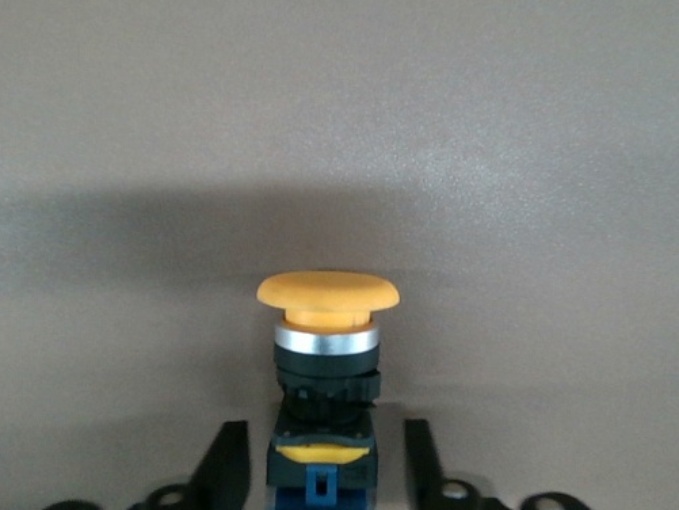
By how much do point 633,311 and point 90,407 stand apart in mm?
177

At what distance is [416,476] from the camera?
126 mm

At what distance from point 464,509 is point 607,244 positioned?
10.0 centimetres

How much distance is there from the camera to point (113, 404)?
0.552 ft

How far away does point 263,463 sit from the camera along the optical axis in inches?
6.72

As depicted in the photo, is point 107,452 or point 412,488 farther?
point 107,452

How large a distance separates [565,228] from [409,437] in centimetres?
8.1

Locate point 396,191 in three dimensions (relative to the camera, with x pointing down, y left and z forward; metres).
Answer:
(-0.020, -0.018, 0.163)

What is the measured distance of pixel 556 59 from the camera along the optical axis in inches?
6.25

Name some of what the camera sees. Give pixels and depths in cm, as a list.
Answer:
- button (325, 396): 14.2 cm

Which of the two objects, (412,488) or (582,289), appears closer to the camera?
(412,488)

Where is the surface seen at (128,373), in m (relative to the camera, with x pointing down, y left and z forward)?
(0.037, 0.067, 0.167)

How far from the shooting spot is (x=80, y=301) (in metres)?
0.165

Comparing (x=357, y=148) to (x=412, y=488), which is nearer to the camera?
(x=412, y=488)

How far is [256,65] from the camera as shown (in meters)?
0.159

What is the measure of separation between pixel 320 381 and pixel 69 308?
0.276 ft

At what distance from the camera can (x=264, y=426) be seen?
0.170 meters

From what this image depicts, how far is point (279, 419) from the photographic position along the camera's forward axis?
14.4 centimetres
